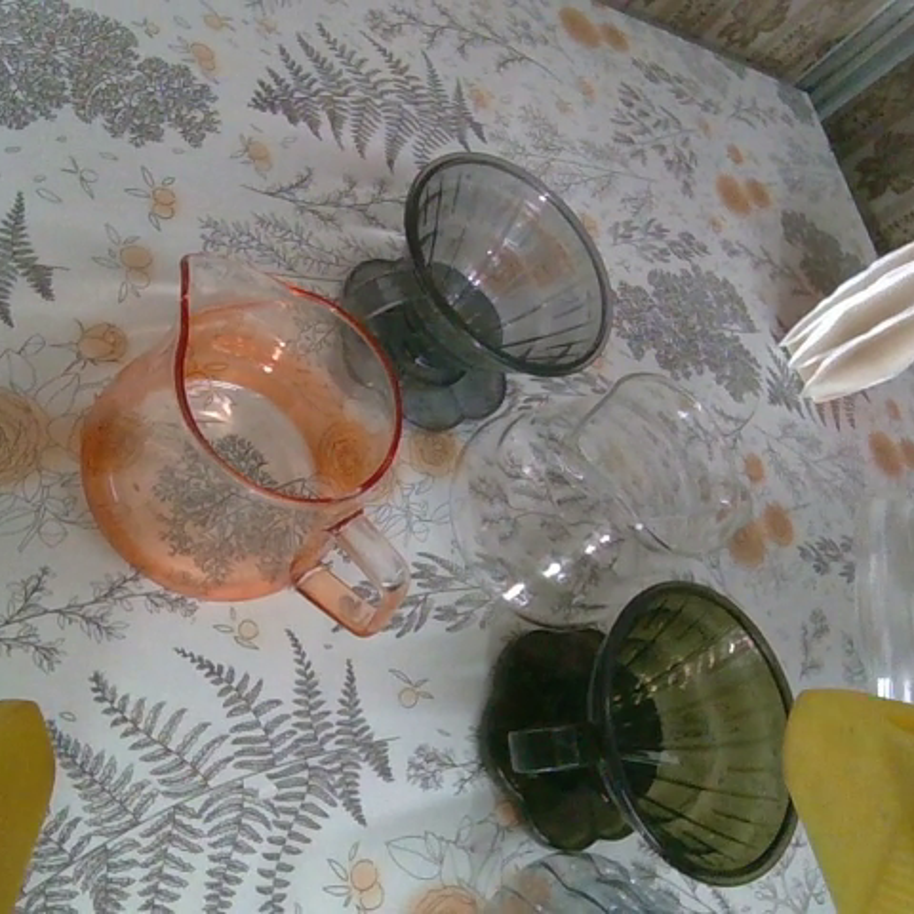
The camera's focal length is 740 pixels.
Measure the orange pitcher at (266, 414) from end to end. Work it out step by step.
Actual size ≈ 11.4 cm
Edge pixels: (224, 599), (295, 289)
Size in pixels = √((295 − 224)² + (599 − 289)²) = 318 px
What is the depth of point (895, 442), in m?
0.59
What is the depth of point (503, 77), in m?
0.49
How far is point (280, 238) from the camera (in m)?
0.35
